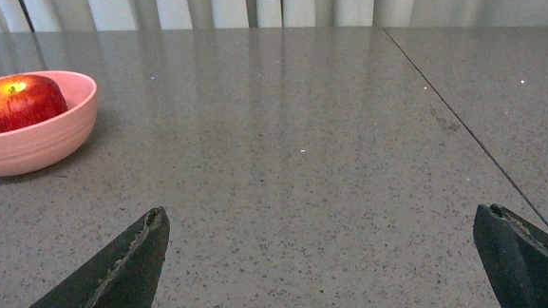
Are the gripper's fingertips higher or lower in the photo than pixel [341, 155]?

lower

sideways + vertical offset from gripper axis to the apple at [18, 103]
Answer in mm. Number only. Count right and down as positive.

(-221, 64)

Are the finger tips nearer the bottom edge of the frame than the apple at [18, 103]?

yes

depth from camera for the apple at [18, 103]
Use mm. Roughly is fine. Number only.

305

